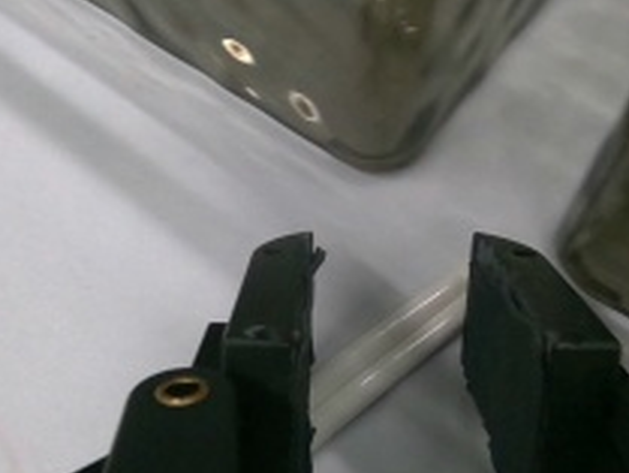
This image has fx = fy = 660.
Between the white chopsticks @ (383, 353) and point (118, 143), the one lying at greater depth is point (118, 143).
From the lens, point (34, 131) is about 0.13 m away.
Looking through the camera, point (272, 317) is about 0.07 m away.
The z-distance from the camera to point (332, 227) is 0.12 m.
When point (341, 236) and point (203, 384) are compared by distance to the camera, the closer is point (203, 384).
The vector from point (489, 320) to the white chopsticks @ (383, 353) has a length of 0.03 m.
In camera coordinates, point (489, 320) has a depth of 0.08 m.
Taking depth into account, point (118, 143) and point (341, 236) are 0.05 m apart.
